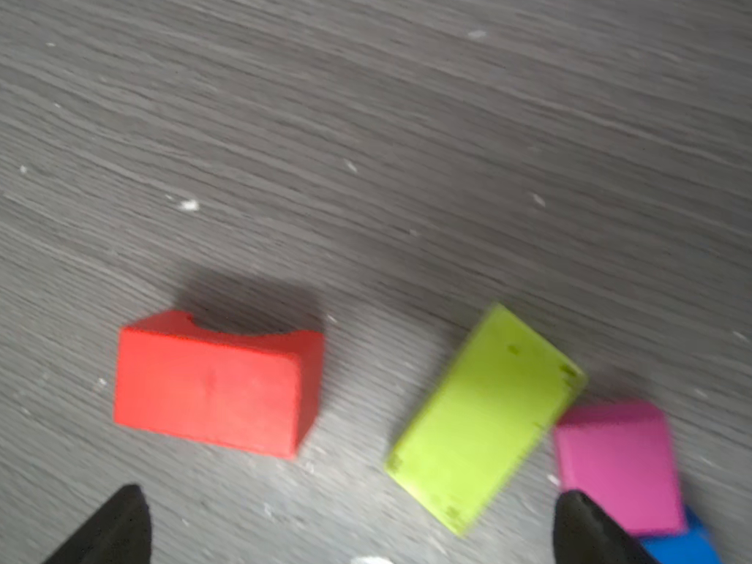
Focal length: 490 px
> Which way would you flick the lime green bar, right or left from the camera's view, to shrink its gap to the magenta block located at (617,457)?
A) left B) right
B) right
> With pixel x growing to the right, is the x of the magenta block located at (617,457) minus the x of the lime green bar positive or negative?
A) positive B) negative
A) positive
